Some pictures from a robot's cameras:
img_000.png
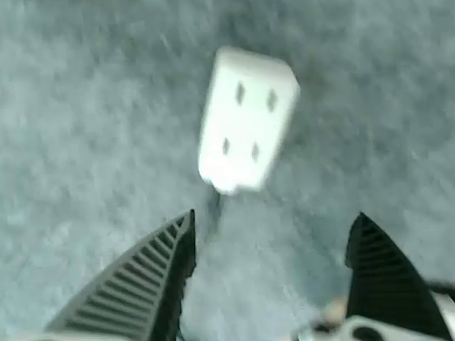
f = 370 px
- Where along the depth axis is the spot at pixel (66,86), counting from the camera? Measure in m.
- 0.149 m
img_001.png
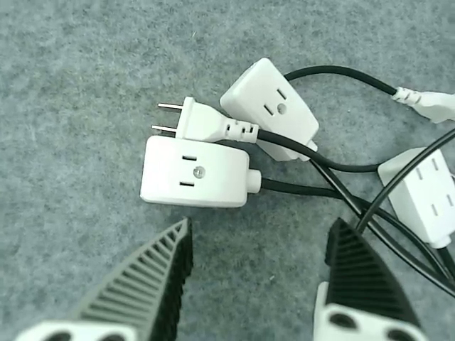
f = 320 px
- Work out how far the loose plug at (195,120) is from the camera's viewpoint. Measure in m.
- 0.157 m
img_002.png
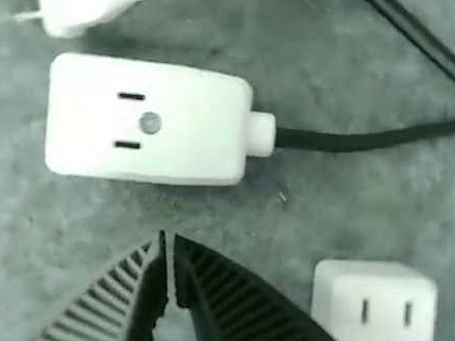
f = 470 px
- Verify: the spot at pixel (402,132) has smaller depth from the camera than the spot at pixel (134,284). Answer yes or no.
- no
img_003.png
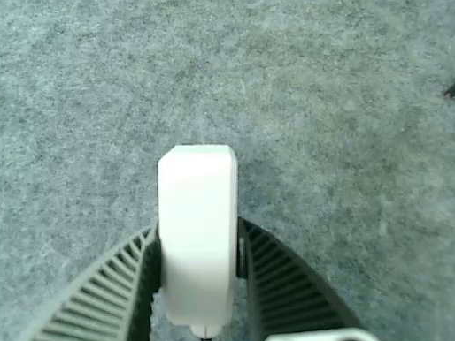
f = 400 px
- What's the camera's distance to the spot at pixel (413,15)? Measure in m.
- 0.207 m
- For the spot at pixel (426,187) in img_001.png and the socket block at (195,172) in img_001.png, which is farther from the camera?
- the spot at pixel (426,187) in img_001.png
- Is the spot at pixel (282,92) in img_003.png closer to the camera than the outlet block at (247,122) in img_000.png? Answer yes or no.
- no
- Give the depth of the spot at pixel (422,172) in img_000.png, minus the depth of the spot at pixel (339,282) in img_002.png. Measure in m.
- 0.053 m
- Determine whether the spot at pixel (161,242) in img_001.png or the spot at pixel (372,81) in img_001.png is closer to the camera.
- the spot at pixel (161,242) in img_001.png
